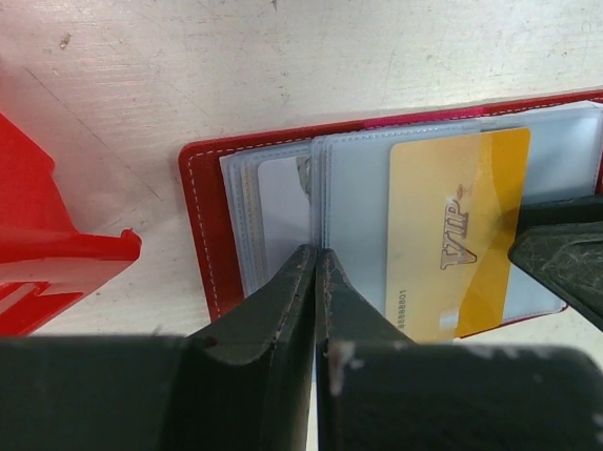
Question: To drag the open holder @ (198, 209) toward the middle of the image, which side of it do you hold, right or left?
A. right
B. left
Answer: A

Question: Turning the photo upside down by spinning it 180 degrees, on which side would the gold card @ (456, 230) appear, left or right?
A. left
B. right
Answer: A

